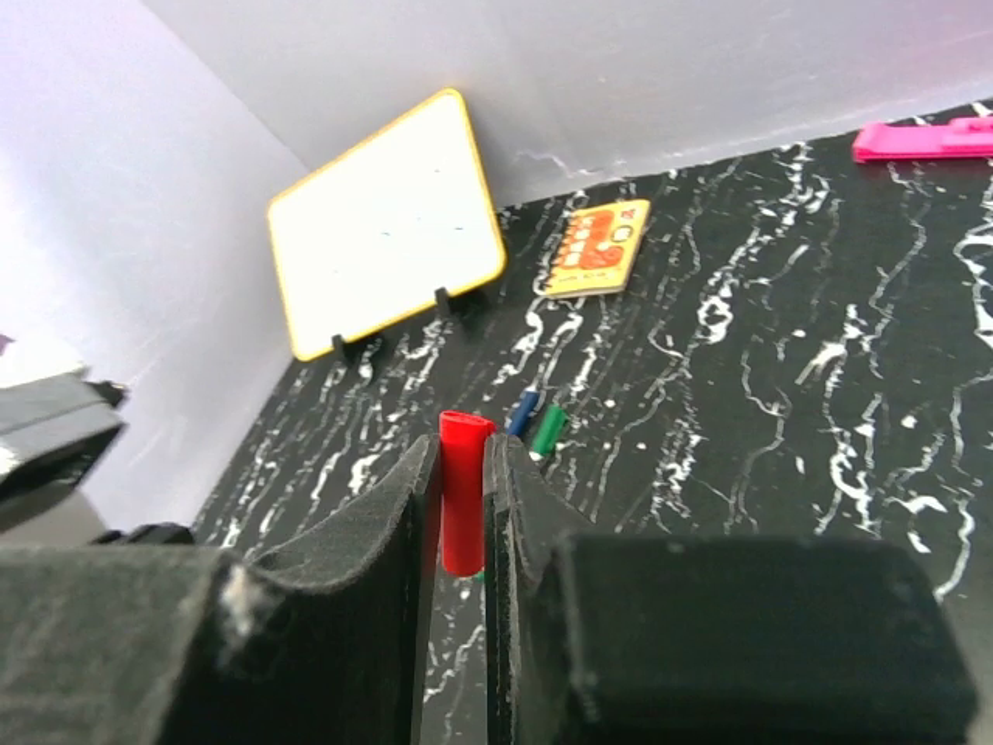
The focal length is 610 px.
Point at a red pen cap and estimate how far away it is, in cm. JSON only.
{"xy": [463, 430], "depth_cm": 14.2}
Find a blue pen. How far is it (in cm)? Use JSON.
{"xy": [518, 419], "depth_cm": 48.6}
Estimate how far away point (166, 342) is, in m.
0.722
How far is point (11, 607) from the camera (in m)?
0.031
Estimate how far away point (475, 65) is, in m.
0.596
